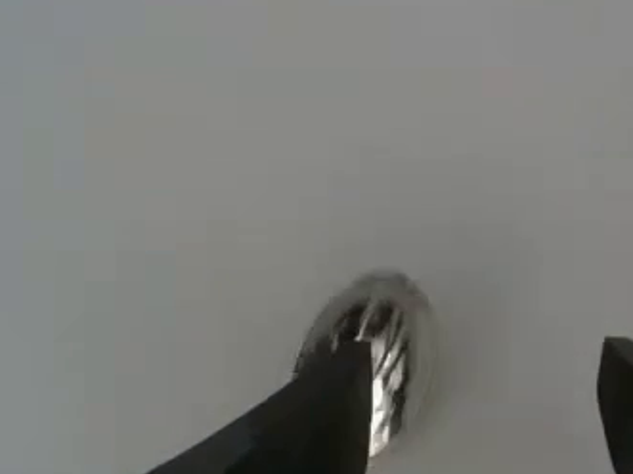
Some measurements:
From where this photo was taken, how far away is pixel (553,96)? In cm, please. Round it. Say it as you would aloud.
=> seventeen centimetres
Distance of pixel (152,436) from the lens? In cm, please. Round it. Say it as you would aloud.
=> eighteen centimetres
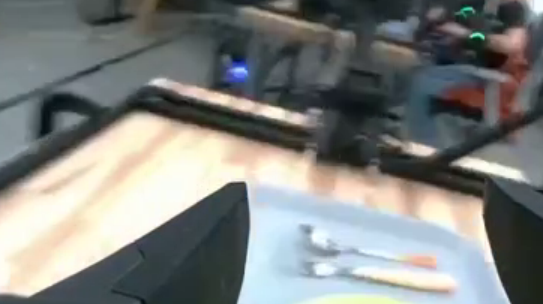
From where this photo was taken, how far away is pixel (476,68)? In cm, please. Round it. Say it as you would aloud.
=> two hundred forty centimetres
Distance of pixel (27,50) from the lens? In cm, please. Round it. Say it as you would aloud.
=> three hundred sixty-eight centimetres
